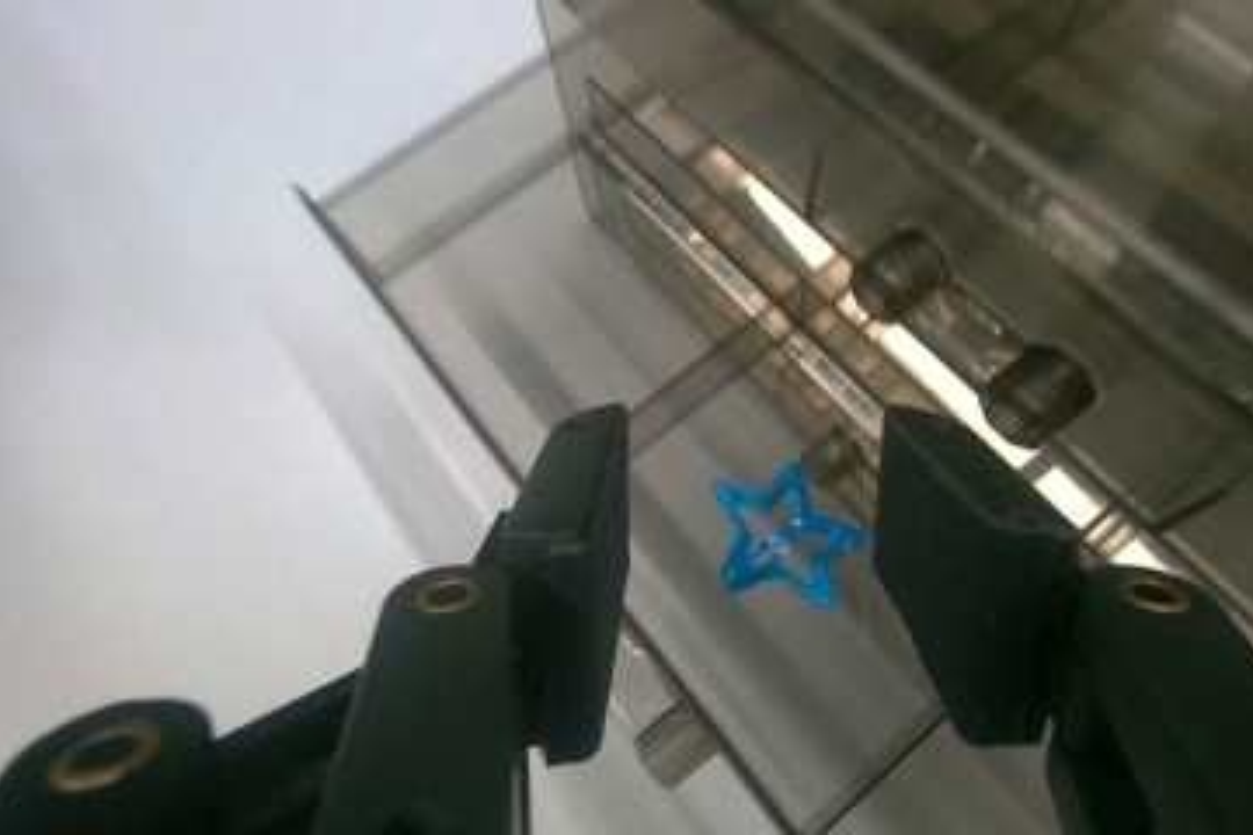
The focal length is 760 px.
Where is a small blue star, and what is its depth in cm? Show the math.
Pixel: (753, 565)
Endpoints: (786, 468), (796, 589)
Size in pixels = sqrt((796 - 786)^2 + (589 - 468)^2) = 121 px
Physical size: about 3.0 cm
Depth = focal length * physical size / size in pixels = 760 * 3.0 / 121 = 18.8 cm
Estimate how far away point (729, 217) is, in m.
0.152
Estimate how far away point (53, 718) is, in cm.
17.1
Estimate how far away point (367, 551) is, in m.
0.185
